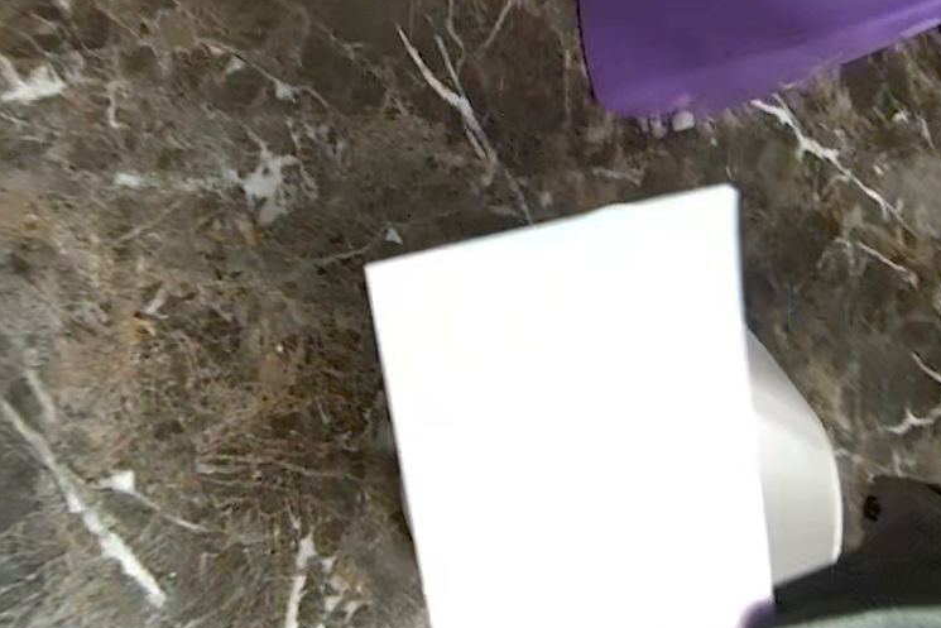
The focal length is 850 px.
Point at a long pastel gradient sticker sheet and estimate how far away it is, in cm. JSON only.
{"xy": [563, 338], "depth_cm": 20.7}
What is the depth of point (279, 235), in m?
0.33
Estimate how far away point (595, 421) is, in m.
0.21
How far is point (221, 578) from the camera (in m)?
0.30
